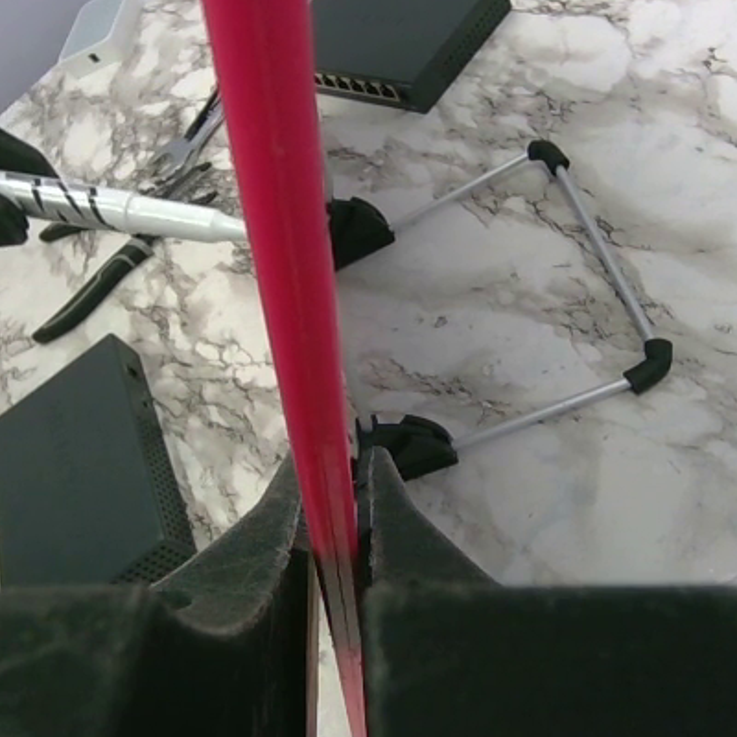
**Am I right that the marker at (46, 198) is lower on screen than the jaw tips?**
No

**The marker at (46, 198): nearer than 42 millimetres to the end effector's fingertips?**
No

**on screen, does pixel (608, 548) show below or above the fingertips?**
Below

